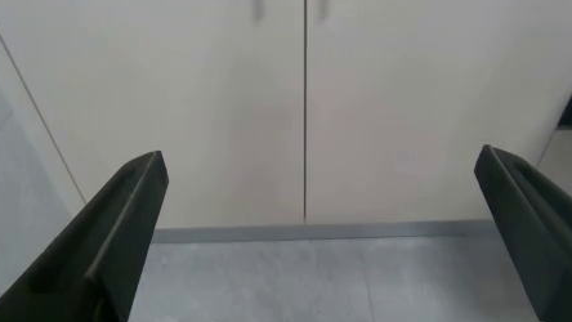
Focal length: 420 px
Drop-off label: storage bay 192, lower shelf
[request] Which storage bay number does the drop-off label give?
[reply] Bay 192
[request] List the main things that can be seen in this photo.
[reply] White cabinet doors, grey handles, a grey surface, dark gripper jaws
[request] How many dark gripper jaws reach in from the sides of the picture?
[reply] Two
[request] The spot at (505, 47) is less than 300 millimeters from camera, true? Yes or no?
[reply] no
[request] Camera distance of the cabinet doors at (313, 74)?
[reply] around 614 millimeters
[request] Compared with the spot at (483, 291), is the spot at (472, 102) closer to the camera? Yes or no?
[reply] yes
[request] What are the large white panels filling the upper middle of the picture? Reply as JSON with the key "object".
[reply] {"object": "cabinet doors"}
